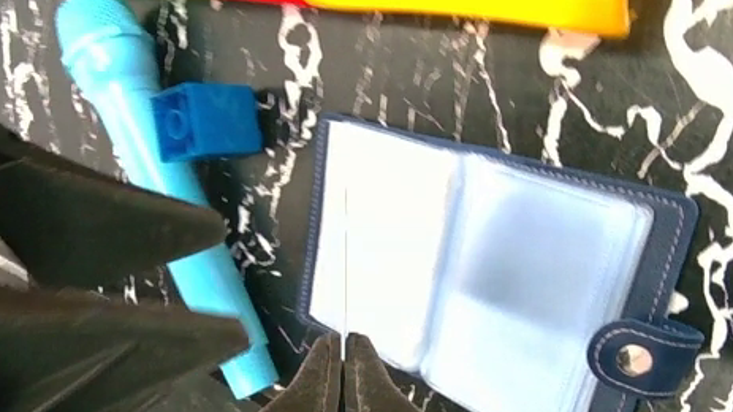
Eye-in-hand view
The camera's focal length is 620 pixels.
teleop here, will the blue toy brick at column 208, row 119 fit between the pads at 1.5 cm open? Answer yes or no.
no
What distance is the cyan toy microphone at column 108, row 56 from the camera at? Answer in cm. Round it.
32 cm
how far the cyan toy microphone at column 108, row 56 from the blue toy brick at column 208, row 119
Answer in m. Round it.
0.08 m
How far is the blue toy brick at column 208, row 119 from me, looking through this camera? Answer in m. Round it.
0.28 m
